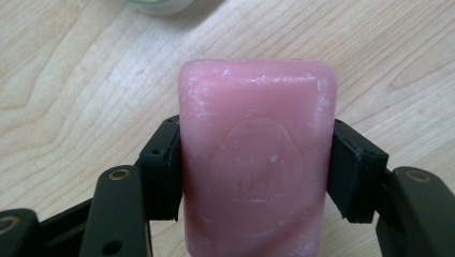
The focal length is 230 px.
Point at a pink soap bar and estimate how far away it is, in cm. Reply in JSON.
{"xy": [258, 104], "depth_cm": 7.2}
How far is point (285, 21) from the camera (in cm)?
12.1
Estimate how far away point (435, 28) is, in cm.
11.9
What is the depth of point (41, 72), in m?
0.129
